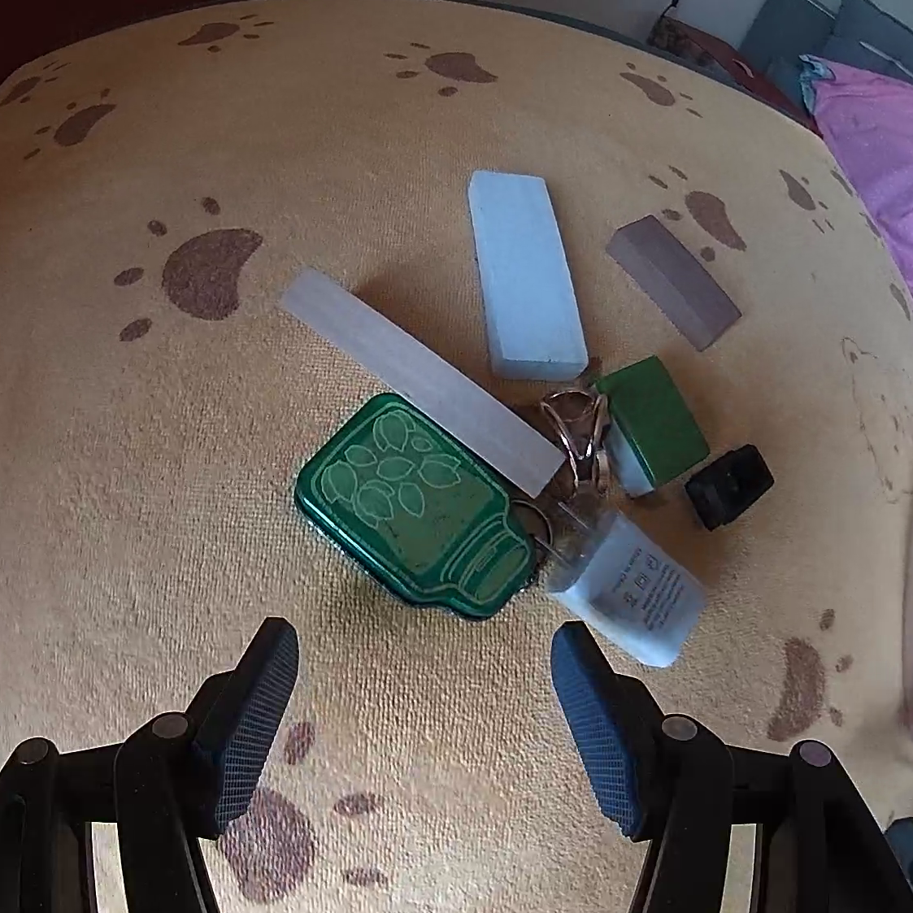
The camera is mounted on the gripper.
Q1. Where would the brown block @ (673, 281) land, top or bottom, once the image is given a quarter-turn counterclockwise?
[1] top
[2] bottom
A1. 1

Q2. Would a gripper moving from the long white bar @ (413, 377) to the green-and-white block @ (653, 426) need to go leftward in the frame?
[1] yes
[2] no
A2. 2

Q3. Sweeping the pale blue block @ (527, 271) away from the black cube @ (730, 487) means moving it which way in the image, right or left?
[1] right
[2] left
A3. 2

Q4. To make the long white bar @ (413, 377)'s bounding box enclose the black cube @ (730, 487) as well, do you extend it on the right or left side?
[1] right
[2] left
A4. 1

